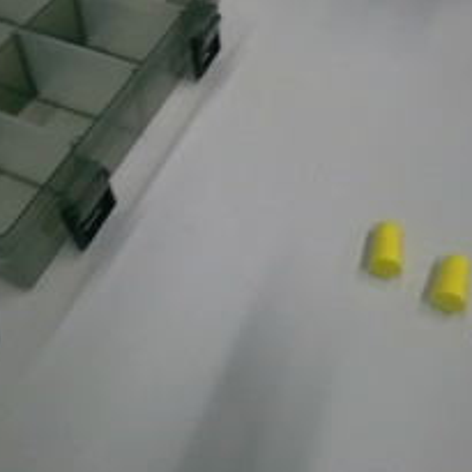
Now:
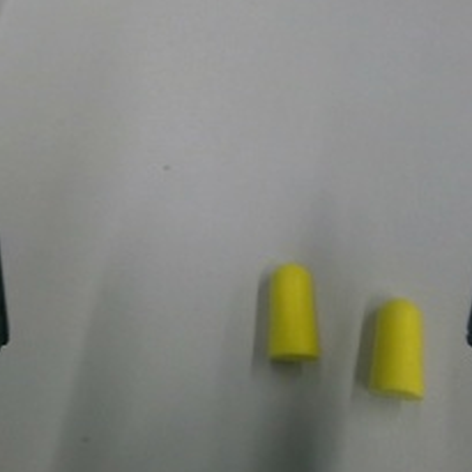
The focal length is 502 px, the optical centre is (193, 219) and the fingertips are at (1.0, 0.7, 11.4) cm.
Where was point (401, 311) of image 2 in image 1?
[457, 256]
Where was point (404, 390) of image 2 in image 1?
[455, 294]
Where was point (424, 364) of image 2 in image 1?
[470, 287]
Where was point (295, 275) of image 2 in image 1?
[392, 223]
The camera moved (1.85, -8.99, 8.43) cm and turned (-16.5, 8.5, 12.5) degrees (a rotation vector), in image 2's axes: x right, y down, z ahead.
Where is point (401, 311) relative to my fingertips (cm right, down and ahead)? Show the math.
Same point in image 1: (457, 256)
Lens distortion: small
Without the rotation = (457, 256) rotated by (16.5, -8.5, -12.5) degrees = (362, 64)
Shift in y = 64 − 311 = -247 px
Pixels from centre = 64 − 219 = -155 px
Depth = (focal length × move down − pixels from centre × move ahead) ÷ shift = (502 × (-8.99) − (-155) × 8.43) ÷ (-247) = (-4512.98 − (-1306.65)) ÷ (-247) = -3206.33 ÷ (-247) = 13.0 cm
Right of the camera = (x − centre x) × depth ÷ focal length = (401 − 193) × 13.0 ÷ 502 = 5.4 cm
Down from the camera = (y − centre y) × depth ÷ focal length = (311 − 219) × 13.0 ÷ 502 = 2.4 cm
From the fingertips = (right, down, depth) − fingertips = (5.4, 2.4, 13.0) − (1.0, 0.7, 11.4) = (4.4, 1.7, 1.6) cm
If I closed now, would that point be between the fingertips? no
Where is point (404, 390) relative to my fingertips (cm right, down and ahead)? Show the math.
Same point in image 1: (455, 294)
Lens distortion: small
Without the rotation = (455, 294) rotated by (16.5, -8.5, -12.5) degrees = (363, 101)
Shift in y = 101 − 390 = -289 px
Pixels from centre = 101 − 219 = -118 px
Depth = (focal length × move down − pixels from centre × move ahead) ÷ shift = (502 × (-8.99) − (-118) × 8.43) ÷ (-289) = (-4512.98 − (-994.74)) ÷ (-289) = -3518.24 ÷ (-289) = 12.2 cm
Right of the camera = (x − centre x) × depth ÷ focal length = (404 − 193) × 12.2 ÷ 502 = 5.1 cm
Down from the camera = (y − centre y) × depth ÷ focal length = (390 − 219) × 12.2 ÷ 502 = 4.2 cm
From the fingertips = (right, down, depth) − fingertips = (5.1, 4.2, 12.2) − (1.0, 0.7, 11.4) = (4.1, 3.5, 0.8) cm
If I closed now, would that point be between the fingertips? no
